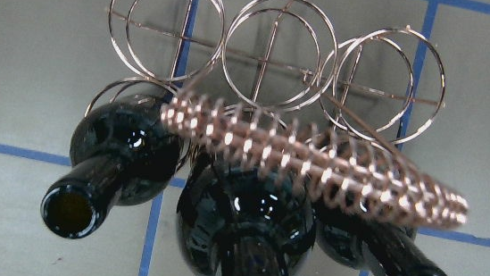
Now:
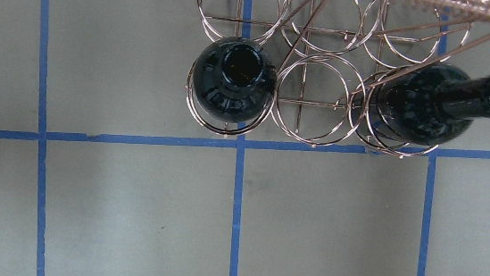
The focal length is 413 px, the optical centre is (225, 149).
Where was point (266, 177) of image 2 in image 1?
hidden
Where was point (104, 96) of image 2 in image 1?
[10, 100]
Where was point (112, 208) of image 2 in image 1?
[4, 229]
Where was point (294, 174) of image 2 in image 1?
hidden
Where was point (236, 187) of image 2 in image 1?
[149, 226]
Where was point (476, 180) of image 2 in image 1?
hidden
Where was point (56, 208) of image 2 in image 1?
out of view
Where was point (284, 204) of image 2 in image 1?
hidden
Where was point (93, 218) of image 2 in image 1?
out of view
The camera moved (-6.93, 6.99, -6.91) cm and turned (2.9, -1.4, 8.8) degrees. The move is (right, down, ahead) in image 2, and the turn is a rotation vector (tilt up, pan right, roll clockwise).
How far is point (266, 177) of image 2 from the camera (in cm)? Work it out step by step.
Same point in image 1: hidden, so can't triangulate
Depth ≈ 51.4 cm
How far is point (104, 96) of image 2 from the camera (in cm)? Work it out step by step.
Same point in image 1: (10, 100)
Lens distortion: small
Without the rotation = (10, 100) rotated by (-2.9, 1.4, -8.8) degrees = (20, 154)
Shift in x = 20 - 104 = -84 px
Pixels from centre = 20 - 225 = -205 px
Depth = (focal length · move right - pixels from centre · move ahead) / shift = (413 · (-6.93) - (-205) · (-6.91)) / (-84) = (-2862.09 - 1416.55) / (-84) = -4278.64 / (-84) = 50.9 cm
